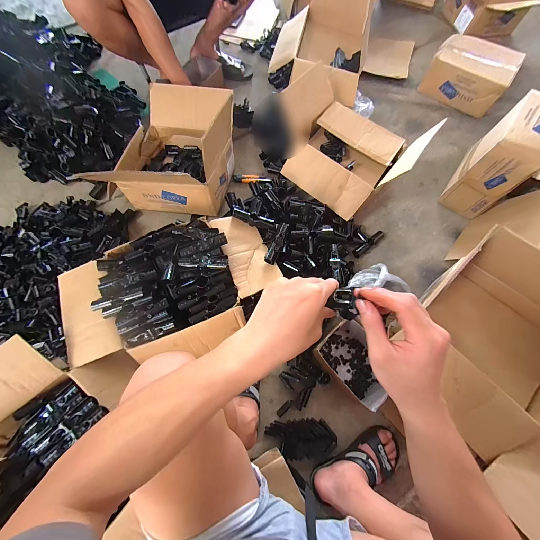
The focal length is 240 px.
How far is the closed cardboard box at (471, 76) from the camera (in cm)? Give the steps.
Endpoints: (433, 55), (506, 89)
True size: about 37.6 cm
Size in pixels = sqrt((506 - 433)^2 + (89 - 55)^2) = 81 px
Distance from the camera = focal length * true size / size in pixels = 240 * 37.6 / 81 = 111.4 cm
